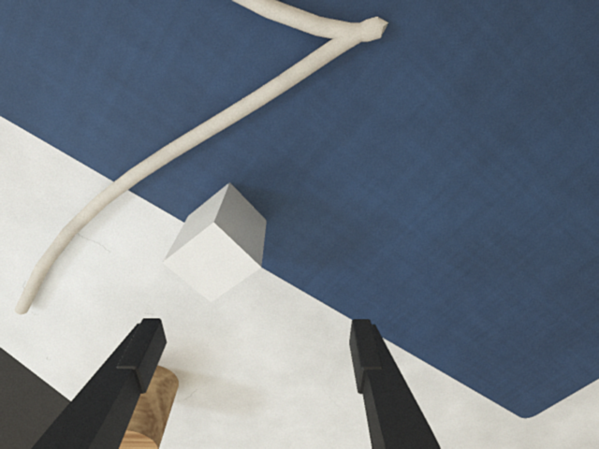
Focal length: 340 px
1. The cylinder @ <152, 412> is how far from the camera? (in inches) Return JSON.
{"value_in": 8.3}
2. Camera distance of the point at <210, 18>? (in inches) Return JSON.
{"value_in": 5.4}
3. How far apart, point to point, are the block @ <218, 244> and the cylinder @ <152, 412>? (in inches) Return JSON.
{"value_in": 5.6}
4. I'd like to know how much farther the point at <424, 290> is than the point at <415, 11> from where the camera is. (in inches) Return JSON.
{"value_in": 2.8}
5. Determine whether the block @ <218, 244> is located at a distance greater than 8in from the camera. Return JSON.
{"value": false}
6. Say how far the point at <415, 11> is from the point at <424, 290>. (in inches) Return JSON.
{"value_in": 5.9}
